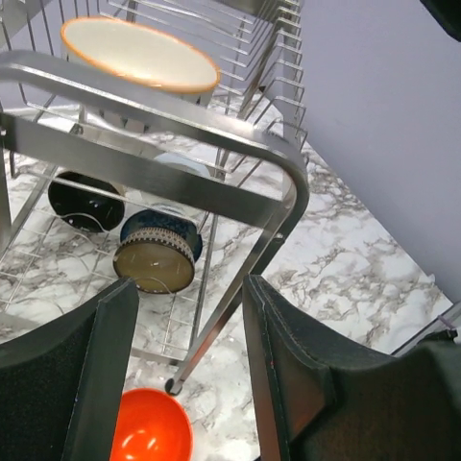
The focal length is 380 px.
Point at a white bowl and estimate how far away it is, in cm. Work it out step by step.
Pixel: (143, 55)
Edge pixels: (61, 27), (218, 80)
Apparent span = sqrt((218 - 61)^2 + (80 - 27)^2) = 166 px
Physical span: about 10.8 cm
Distance = focal length * physical span / apparent span = 380 * 10.8 / 166 = 24.7 cm
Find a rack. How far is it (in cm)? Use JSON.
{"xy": [244, 139], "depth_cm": 19.4}
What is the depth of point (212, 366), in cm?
55.0
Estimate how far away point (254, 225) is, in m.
0.26
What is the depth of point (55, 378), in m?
0.07
